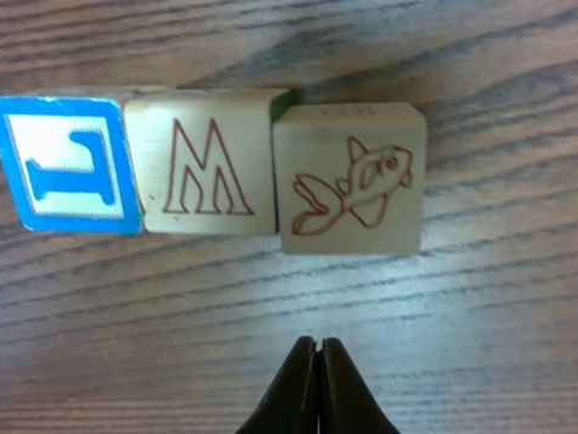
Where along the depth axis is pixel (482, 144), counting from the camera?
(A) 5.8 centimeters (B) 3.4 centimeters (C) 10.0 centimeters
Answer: (C) 10.0 centimeters
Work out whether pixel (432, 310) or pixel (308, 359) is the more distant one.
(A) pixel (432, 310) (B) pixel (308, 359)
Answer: (A) pixel (432, 310)
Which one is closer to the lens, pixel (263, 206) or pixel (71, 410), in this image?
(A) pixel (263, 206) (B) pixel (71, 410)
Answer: (A) pixel (263, 206)
